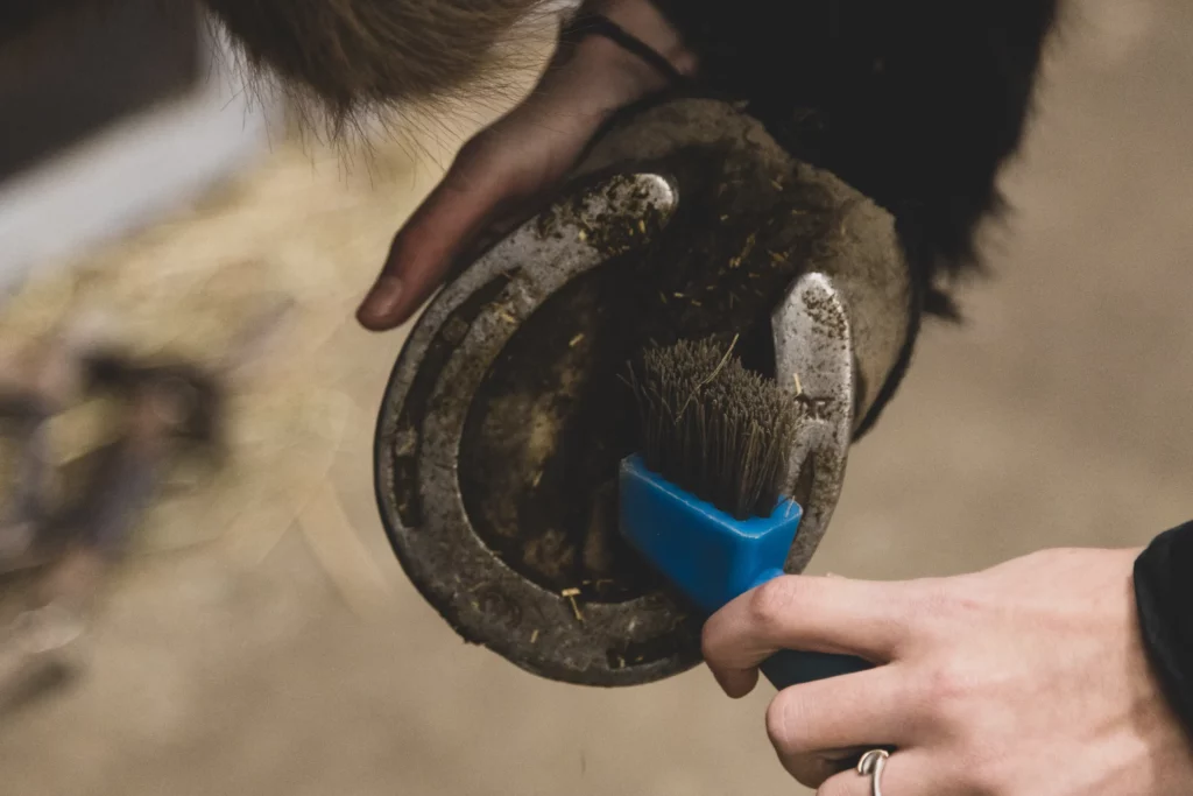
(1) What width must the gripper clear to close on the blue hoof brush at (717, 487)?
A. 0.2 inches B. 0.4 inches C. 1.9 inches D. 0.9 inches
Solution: C.
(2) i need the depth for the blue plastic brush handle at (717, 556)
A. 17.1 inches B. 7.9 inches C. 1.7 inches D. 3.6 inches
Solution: A.
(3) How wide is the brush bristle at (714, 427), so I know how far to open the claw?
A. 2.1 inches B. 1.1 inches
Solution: A.
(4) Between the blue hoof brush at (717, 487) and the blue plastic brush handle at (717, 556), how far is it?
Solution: 0.7 inches
